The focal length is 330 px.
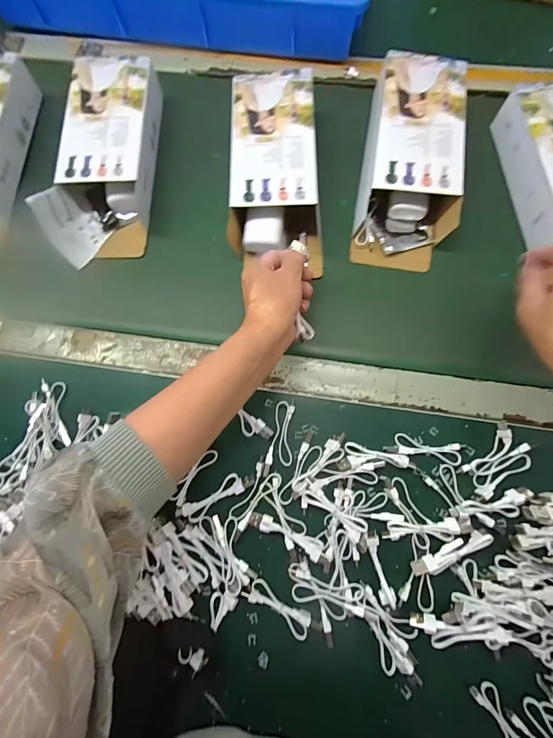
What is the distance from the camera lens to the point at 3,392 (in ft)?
1.225

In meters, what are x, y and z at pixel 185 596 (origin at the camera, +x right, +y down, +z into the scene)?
(-0.083, 0.208, 0.303)

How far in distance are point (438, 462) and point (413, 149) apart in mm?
345

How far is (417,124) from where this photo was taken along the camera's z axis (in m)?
0.383

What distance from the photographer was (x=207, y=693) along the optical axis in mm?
299

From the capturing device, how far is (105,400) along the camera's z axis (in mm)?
460

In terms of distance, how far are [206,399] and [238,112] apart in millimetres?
360

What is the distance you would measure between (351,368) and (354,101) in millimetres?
375

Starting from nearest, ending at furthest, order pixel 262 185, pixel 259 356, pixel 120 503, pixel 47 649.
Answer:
pixel 47 649 → pixel 120 503 → pixel 259 356 → pixel 262 185

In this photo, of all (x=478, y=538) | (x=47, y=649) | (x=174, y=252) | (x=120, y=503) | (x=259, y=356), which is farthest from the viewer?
(x=174, y=252)

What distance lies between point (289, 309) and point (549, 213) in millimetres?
314

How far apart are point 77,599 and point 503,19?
82.9 centimetres

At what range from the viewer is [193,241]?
45.5 cm

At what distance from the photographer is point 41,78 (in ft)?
1.500

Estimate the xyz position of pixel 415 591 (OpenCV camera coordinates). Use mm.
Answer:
(128, 205, 306)

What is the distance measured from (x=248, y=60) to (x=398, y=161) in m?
0.313

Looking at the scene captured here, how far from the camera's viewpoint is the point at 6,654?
15.7cm

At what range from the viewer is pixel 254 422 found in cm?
34.1

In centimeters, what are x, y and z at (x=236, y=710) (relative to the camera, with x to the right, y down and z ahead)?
(-3.6, 30.7, 29.9)

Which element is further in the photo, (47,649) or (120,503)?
(120,503)

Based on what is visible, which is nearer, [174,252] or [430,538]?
[430,538]

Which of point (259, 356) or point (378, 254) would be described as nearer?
point (259, 356)

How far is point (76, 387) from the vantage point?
42.7 centimetres
